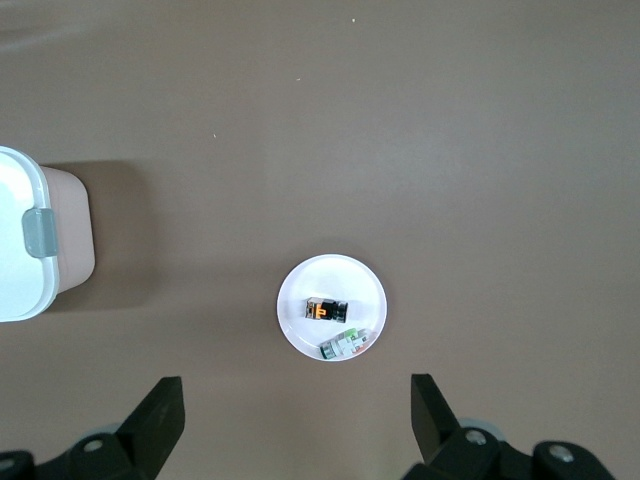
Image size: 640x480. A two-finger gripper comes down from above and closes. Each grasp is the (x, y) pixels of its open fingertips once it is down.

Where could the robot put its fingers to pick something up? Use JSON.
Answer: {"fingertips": [[325, 320], [328, 292]]}

